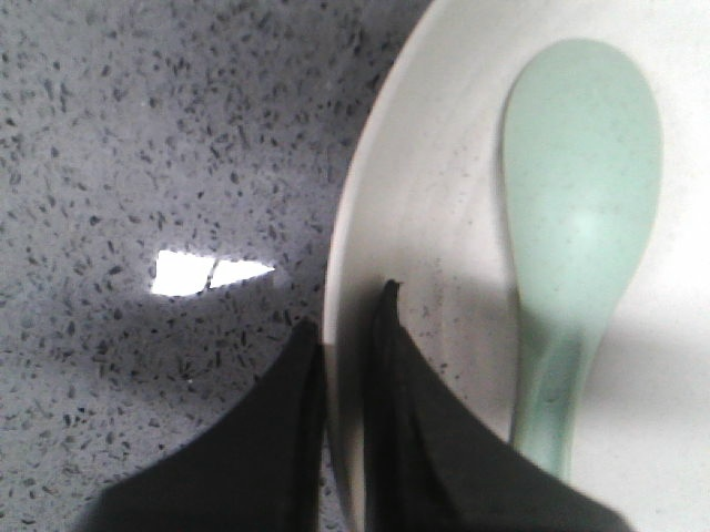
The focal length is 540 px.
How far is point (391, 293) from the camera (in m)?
0.127
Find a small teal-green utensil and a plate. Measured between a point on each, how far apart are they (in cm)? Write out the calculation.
Small teal-green utensil: pixel (582, 126), depth: about 13.5 cm
Plate: pixel (419, 222), depth: about 13.5 cm
Offset across the image: about 4.7 cm
Depth offset = 13.5 - 13.5 = 0.0 cm
Straight-line distance = sqrt(offset across the image^2 + depth offset^2) = sqrt(4.7^2 + 0.0^2) = 4.7 cm
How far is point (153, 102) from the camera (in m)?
0.131
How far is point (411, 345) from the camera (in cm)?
10.6
